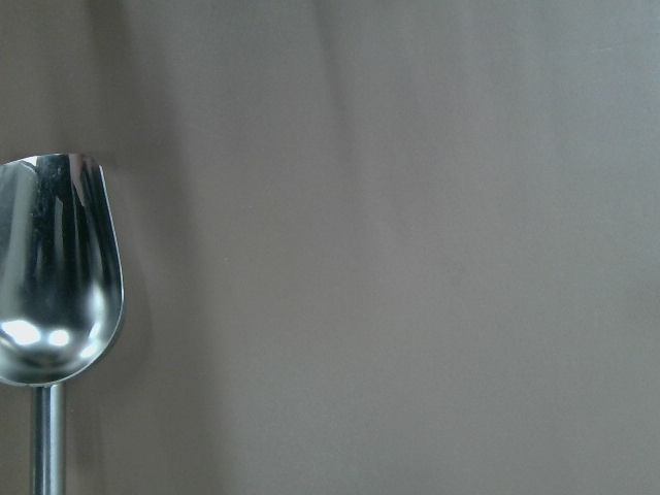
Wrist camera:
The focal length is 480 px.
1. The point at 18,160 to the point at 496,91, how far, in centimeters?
It comes to 32.7 cm.
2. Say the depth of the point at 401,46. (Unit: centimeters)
Approximately 33.8 cm.
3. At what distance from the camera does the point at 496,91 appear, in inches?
13.5 in from the camera.
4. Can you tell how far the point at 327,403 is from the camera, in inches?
Somewhere near 13.5 in.
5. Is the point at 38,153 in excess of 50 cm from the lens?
No
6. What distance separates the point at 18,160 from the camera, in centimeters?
The depth is 30.6 cm.
